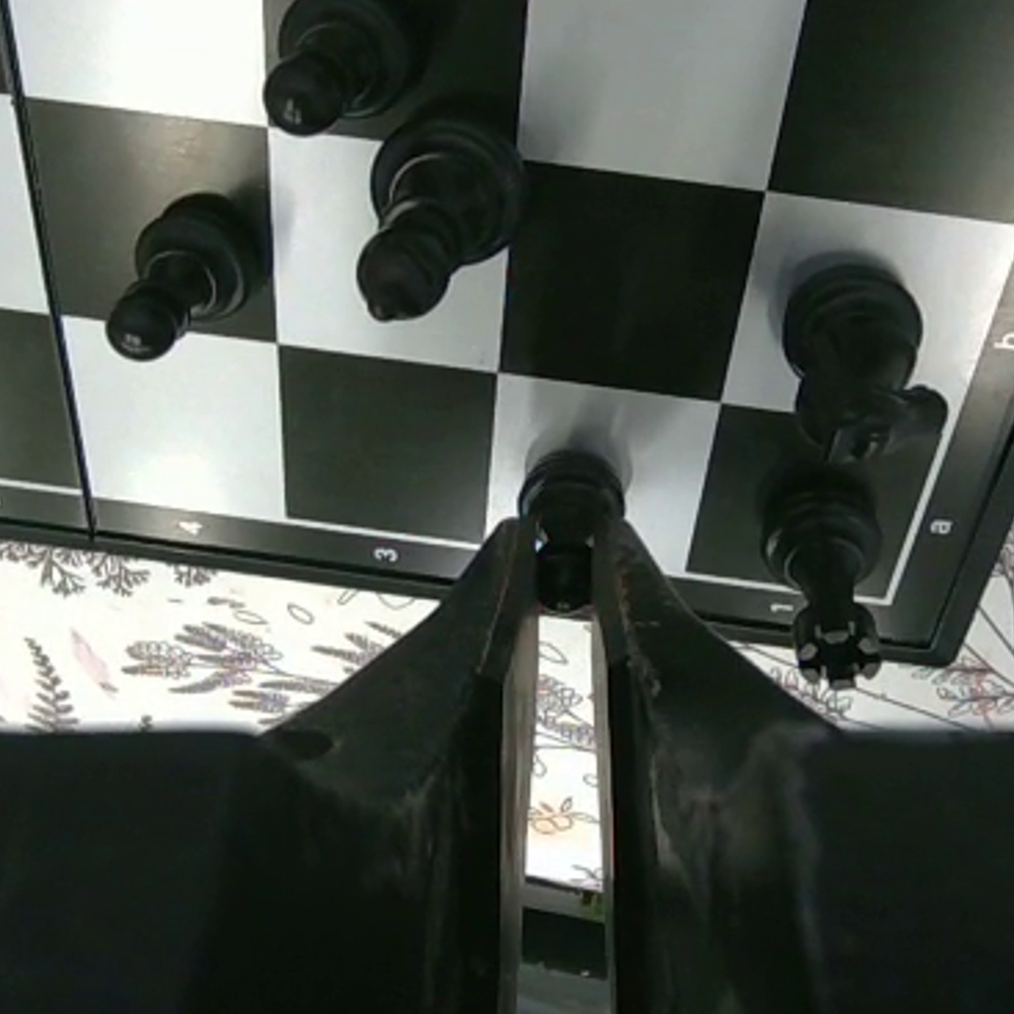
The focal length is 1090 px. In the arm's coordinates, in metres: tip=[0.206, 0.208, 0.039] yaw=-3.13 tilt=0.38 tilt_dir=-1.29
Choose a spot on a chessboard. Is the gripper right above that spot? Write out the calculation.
Chessboard: at (766, 56)
Where the gripper would land: (559, 553)
Offset right in the image ≈ 0.024 m
Offset up in the image ≈ 0.065 m
Image right, in the arm's axes = (cos(yaw), sin(yaw)) = (cos(-3.13), sin(-3.13)) = (-1.000, -0.012)
Image up, in the arm's axes = (-sin(yaw), cos(yaw)) = (0.012, -1.000)
Move = offset right × image right + offset up × image up = 0.024 × (-1.000, -0.012) + 0.065 × (0.012, -1.000) = (-0.023, -0.065) m
Target = tip + move = (0.206, 0.208) + (-0.023, -0.065) = (0.183, 0.143) m
Distance to move = √((-0.023)² + (-0.065)²) = 0.069 m
Lined up (within 0.02 m)? 0.069 ≥ 0.02, so no
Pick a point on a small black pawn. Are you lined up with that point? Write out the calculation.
Small black pawn: at (203, 261)
Where the gripper would land: (559, 553)
Offset right in the image ≈ -0.046 m
Offset up in the image ≈ 0.040 m
Image right, in the arm's axes = (cos(yaw), sin(yaw)) = (cos(-3.13), sin(-3.13)) = (-1.000, -0.012)
Image up, in the arm's axes = (-sin(yaw), cos(yaw)) = (0.012, -1.000)
Move = offset right × image right + offset up × image up = -0.046 × (-1.000, -0.012) + 0.040 × (0.012, -1.000) = (0.046, -0.039) m
Target = tip + move = (0.206, 0.208) + (0.046, -0.039) = (0.252, 0.169) m
Distance to move = √(0.046² + (-0.039)²) = 0.060 m
Lined up (within 0.02 m)? 0.060 ≥ 0.02, so no
